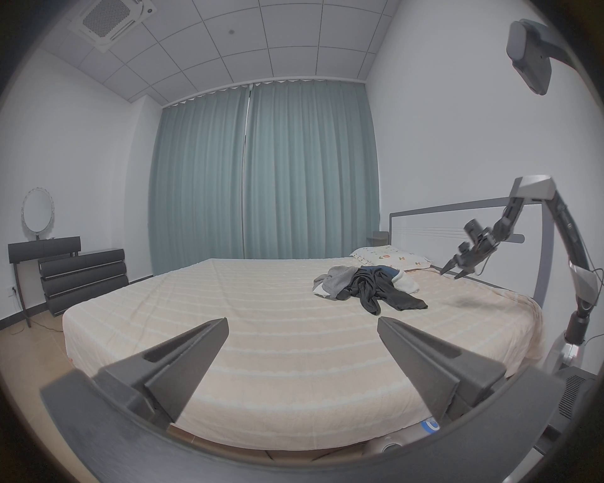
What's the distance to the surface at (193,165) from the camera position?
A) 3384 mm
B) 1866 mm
B
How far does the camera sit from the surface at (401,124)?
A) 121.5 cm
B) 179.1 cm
A
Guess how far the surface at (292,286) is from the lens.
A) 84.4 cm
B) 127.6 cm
A
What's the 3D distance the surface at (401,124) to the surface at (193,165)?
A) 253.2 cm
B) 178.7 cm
A
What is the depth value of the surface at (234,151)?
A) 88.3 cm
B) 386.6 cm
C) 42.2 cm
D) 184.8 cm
D
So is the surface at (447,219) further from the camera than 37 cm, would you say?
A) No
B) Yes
B
